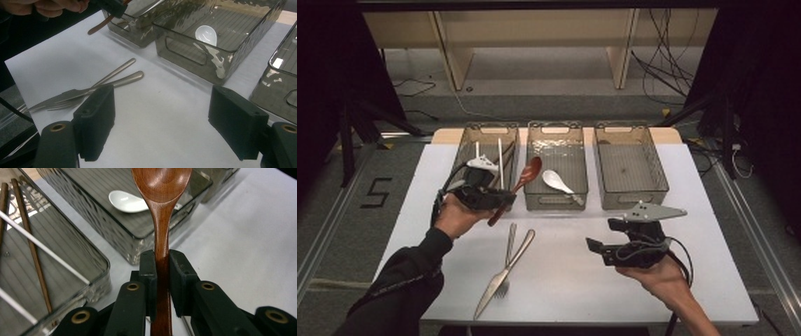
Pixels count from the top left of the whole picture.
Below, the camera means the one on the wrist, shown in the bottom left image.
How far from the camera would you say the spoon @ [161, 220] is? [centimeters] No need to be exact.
I'd say 9 centimeters.

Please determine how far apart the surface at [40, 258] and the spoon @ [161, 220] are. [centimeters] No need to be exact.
They're about 19 centimeters apart.

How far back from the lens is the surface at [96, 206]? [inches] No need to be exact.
7 inches from the camera.

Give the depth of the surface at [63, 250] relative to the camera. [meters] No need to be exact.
0.21 meters or so.

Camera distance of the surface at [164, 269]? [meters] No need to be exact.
Roughly 0.09 meters.

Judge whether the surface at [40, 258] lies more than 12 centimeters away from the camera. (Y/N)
Y

